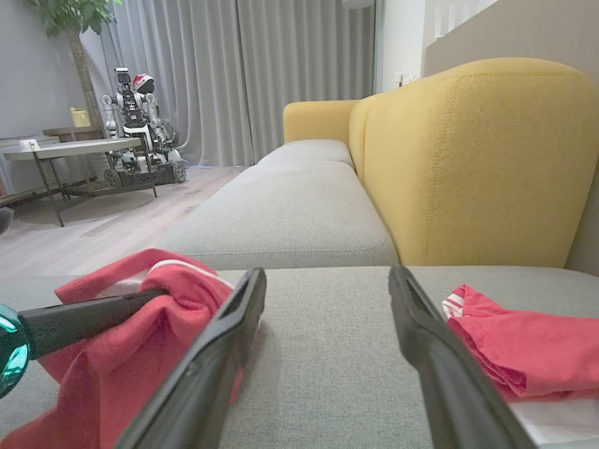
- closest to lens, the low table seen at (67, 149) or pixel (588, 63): pixel (588, 63)
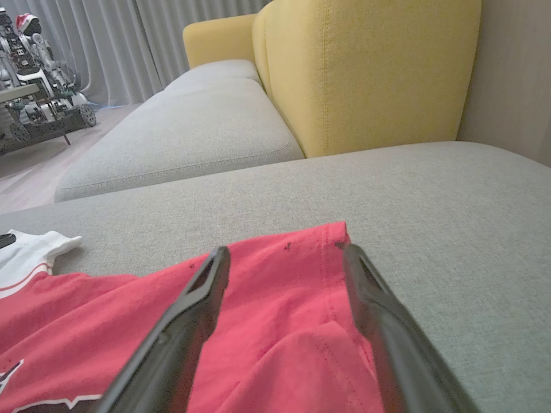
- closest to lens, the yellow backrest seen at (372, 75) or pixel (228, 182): pixel (228, 182)
